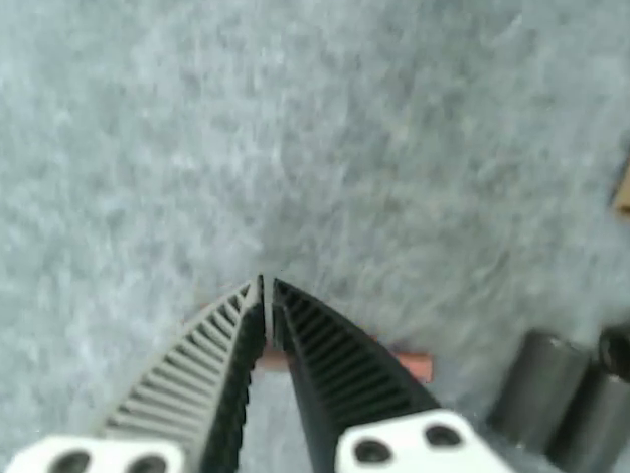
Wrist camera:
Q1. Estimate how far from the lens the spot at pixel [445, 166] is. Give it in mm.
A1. 131 mm.

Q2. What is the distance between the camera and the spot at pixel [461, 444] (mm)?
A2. Maybe 74 mm.

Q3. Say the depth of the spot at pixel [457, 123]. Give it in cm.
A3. Its depth is about 13.0 cm.

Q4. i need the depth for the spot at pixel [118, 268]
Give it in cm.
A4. 12.8 cm from the camera.

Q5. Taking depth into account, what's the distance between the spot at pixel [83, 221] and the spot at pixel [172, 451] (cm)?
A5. 8.0 cm

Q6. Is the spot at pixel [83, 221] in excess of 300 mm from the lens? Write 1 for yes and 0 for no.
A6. 0

